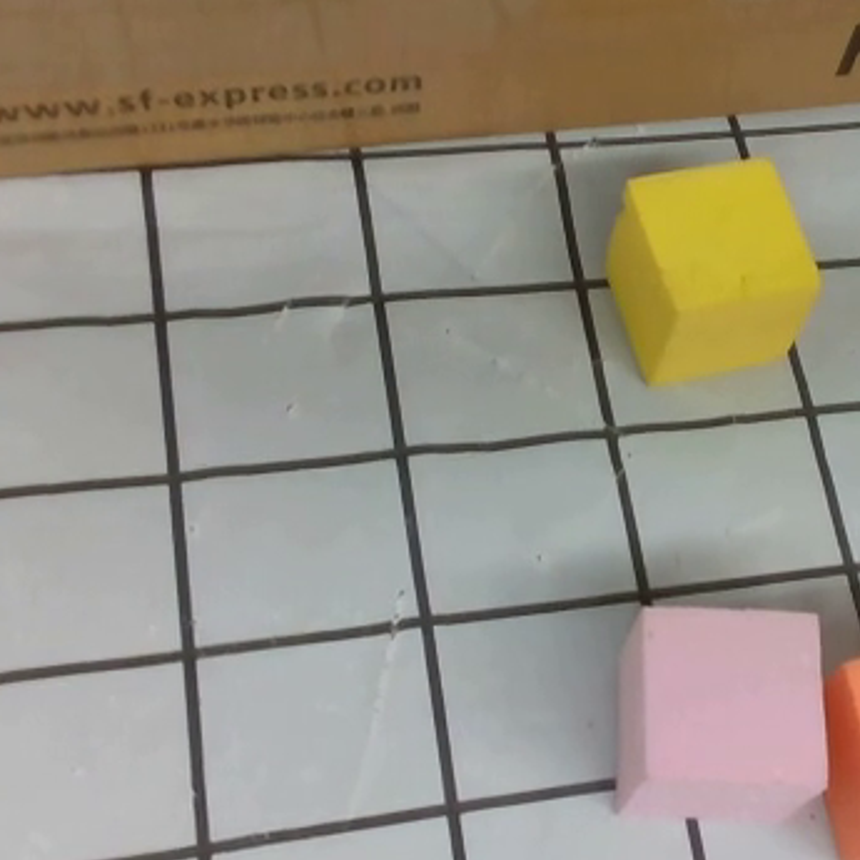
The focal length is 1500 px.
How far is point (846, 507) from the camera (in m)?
0.36
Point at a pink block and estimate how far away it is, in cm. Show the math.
Pixel: (721, 689)
Opposite edges: (720, 817), (728, 610)
Size in the image = sqrt((728 - 720)**2 + (817 - 610)**2) = 207 px
Physical size ~ 4.4 cm
Depth = focal length * physical size / size in the image = 1500 * 4.4 / 207 = 31.9 cm
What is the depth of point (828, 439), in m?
0.37
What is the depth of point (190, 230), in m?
0.36
